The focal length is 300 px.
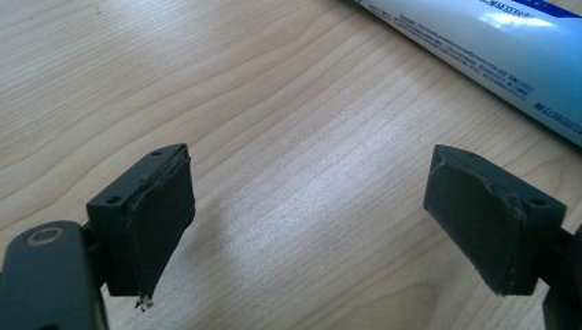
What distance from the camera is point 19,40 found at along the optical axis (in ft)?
0.52

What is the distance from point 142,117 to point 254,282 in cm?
8.9

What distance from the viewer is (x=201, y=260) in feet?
0.35

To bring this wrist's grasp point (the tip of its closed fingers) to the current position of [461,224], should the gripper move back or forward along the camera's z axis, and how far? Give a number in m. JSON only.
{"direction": "back", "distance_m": 0.026}

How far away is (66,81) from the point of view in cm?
14.6

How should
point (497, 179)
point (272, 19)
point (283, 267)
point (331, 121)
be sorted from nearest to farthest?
point (497, 179) → point (283, 267) → point (331, 121) → point (272, 19)

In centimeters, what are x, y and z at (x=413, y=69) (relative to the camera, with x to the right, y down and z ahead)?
(6.1, -4.7, 14.7)

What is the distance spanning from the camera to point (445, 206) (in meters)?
0.09

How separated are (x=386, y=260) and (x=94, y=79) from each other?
0.517 ft

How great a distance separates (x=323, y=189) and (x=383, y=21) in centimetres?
10.5

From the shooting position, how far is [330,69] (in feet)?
0.48

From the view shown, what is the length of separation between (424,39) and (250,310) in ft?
0.46

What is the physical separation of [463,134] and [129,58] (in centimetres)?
16.5

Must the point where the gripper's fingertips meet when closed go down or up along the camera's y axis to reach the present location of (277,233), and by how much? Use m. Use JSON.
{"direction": "down", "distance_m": 0.030}

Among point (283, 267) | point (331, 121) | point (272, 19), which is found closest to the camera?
point (283, 267)

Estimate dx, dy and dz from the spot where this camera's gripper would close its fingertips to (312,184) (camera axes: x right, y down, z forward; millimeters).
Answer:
(4, 13, 13)

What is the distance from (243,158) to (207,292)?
5.3 centimetres

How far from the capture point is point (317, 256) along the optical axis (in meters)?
0.11

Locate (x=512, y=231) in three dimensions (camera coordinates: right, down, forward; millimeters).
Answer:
(48, 14, 64)

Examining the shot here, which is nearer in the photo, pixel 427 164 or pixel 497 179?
pixel 497 179

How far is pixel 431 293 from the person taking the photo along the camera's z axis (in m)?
0.10

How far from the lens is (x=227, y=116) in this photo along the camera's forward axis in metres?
0.14

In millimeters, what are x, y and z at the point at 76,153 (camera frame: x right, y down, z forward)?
(-93, -5, 128)

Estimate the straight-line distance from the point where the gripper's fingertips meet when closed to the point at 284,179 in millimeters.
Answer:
19

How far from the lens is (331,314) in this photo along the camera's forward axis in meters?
0.10

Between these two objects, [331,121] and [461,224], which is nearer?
[461,224]

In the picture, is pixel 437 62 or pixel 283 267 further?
pixel 437 62
